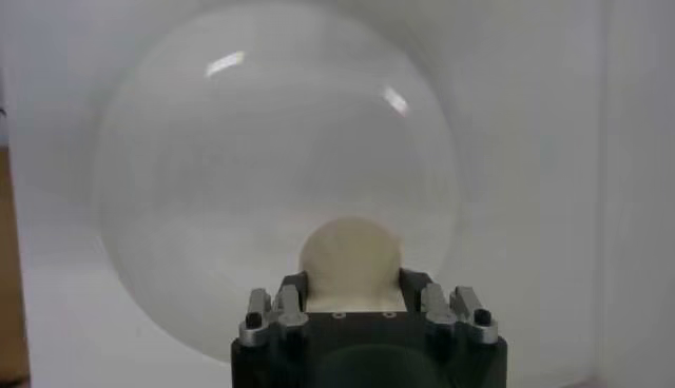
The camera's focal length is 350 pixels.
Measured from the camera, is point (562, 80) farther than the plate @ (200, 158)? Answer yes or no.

yes

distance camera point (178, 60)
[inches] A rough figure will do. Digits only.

12

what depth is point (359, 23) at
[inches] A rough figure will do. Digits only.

14

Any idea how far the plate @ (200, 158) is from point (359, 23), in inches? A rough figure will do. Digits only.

8

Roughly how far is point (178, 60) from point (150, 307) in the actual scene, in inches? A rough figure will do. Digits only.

9

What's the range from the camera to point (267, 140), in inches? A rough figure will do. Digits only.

13

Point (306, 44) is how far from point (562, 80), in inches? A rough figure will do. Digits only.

12

